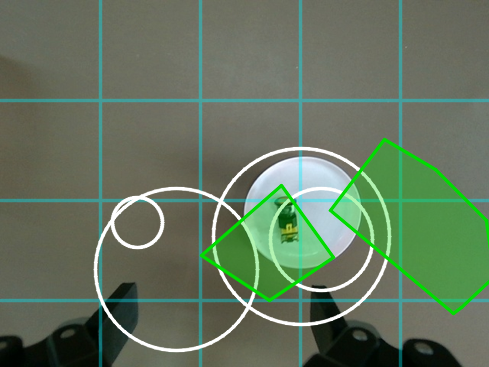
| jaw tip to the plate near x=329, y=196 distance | 349 mm |
